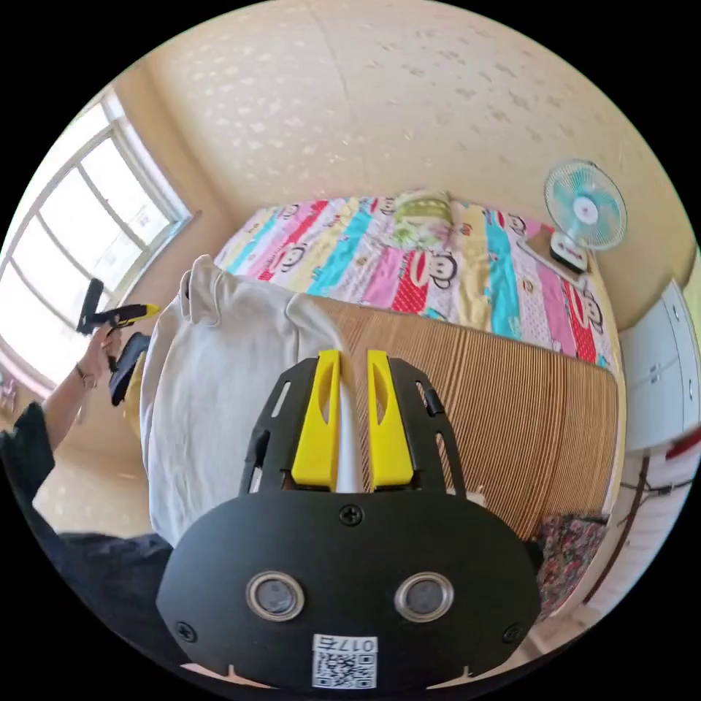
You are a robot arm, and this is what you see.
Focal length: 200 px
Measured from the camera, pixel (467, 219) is 25.2 in away.
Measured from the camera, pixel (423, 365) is 18.4 in away.
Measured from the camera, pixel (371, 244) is 27.7 in away.
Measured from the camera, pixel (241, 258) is 35.4 in away.
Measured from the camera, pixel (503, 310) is 18.5 in away.
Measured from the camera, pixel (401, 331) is 20.6 in away.
